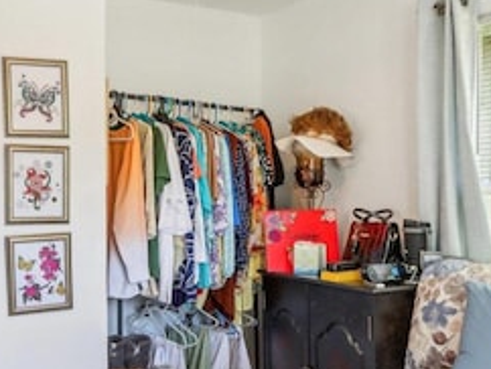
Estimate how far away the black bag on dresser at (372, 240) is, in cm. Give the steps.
Edge pixels: (343, 248), (402, 248)
Actual size ≈ 26.9 cm
Size in the image = 402 - 343 = 59 px
Focal length ≈ 650 px
Depth = focal length × actual size / size in the image = 650 × 26.9 / 59 = 296.4 cm
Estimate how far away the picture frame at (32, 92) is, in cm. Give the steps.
Edge pixels: (35, 58), (35, 138)
Actual size ≈ 31.5 cm
Size in the image = 138 - 58 = 80 px
Depth = focal length × actual size / size in the image = 650 × 31.5 / 80 = 255.9 cm
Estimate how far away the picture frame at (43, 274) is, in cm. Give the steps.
Edge pixels: (40, 235), (40, 313)
Actual size ≈ 30.8 cm
Size in the image = 313 - 235 = 78 px
Depth = focal length × actual size / size in the image = 650 × 30.8 / 78 = 256.7 cm
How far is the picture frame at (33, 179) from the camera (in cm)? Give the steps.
Edge pixels: (37, 145), (37, 224)
Actual size ≈ 31.1 cm
Size in the image = 224 - 145 = 79 px
Depth = focal length × actual size / size in the image = 650 × 31.1 / 79 = 255.9 cm
